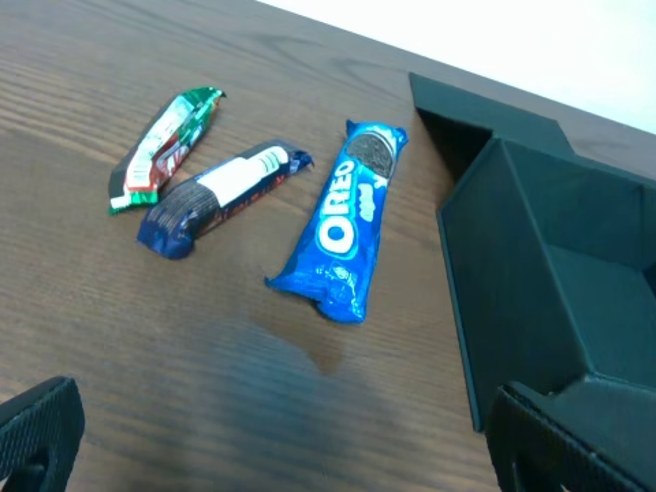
[request] The blue Oreo packet at (325, 275) won't move. To reach it, does the green packet at (146, 168) go up or down in the image?
a) down
b) up
[reply] a) down
[request] Give the sideways direction in the photo in which the green packet at (146, 168) must be moved to align with the gripper.
a) left
b) right
[reply] b) right
[request] Which way must the blue Oreo packet at (325, 275) move to reach the green packet at (146, 168), left or right?
a) left
b) right
[reply] a) left
